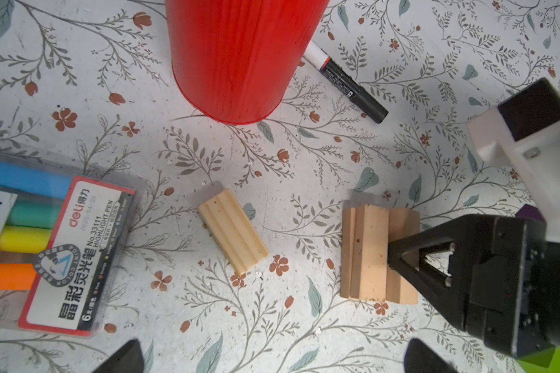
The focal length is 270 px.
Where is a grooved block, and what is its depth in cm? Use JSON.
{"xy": [233, 231], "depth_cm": 20.7}
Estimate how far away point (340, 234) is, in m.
0.249
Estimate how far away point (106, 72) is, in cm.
21.6
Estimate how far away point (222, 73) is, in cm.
17.9
